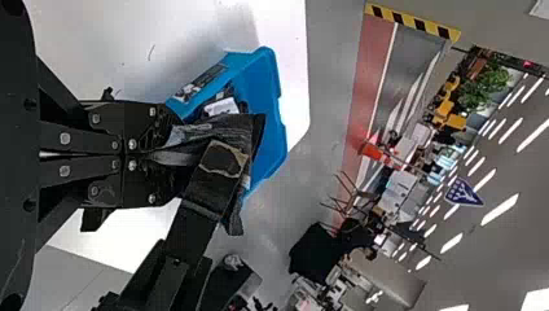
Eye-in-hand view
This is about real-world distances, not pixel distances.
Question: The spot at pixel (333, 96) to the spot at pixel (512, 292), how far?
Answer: The distance of the spot at pixel (333, 96) from the spot at pixel (512, 292) is about 12.0ft.

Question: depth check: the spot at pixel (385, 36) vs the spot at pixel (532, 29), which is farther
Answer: Of the two, the spot at pixel (385, 36) and the spot at pixel (532, 29), the farther is the spot at pixel (385, 36).

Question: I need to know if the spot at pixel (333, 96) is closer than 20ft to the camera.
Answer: Yep

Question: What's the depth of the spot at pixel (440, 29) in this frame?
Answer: The camera is separated from the spot at pixel (440, 29) by 7.0ft.

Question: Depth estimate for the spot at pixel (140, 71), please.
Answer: Relative to the camera, the spot at pixel (140, 71) sits at a depth of 1.2ft.

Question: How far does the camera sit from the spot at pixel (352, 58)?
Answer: The spot at pixel (352, 58) has a depth from the camera of 9.4ft.

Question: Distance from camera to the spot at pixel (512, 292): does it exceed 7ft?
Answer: Yep

